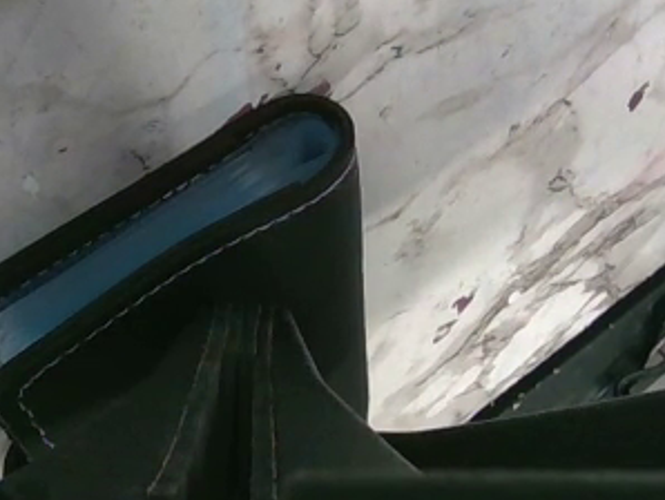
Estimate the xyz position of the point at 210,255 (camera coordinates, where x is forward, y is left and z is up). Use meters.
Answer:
(0.136, 0.019, -0.001)

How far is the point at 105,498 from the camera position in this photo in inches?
2.75

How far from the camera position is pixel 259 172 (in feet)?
0.480

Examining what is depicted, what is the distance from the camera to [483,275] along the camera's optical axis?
0.879 feet

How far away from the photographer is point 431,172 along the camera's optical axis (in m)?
0.207

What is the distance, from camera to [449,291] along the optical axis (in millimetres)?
259

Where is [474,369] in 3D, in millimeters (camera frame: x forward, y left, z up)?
(317, -50, -42)

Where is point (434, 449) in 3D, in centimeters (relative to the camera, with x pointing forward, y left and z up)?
(14.2, -1.6, -3.2)

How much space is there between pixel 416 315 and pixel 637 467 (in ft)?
0.443

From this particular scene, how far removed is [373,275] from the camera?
0.725 ft

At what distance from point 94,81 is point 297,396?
57 mm

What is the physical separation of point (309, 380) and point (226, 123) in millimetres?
59

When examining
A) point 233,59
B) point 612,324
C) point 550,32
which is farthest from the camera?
point 612,324

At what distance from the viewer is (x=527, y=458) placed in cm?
13.3

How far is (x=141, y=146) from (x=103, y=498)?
80 mm

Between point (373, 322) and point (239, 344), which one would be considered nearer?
point (239, 344)

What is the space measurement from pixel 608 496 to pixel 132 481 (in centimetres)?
5.1

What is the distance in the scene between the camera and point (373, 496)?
3.3cm

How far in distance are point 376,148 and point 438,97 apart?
18 mm

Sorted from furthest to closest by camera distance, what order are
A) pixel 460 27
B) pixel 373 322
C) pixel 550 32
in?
1. pixel 373 322
2. pixel 550 32
3. pixel 460 27

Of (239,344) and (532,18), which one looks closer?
(239,344)

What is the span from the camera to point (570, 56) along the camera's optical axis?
0.709 feet

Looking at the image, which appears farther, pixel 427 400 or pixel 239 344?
pixel 427 400
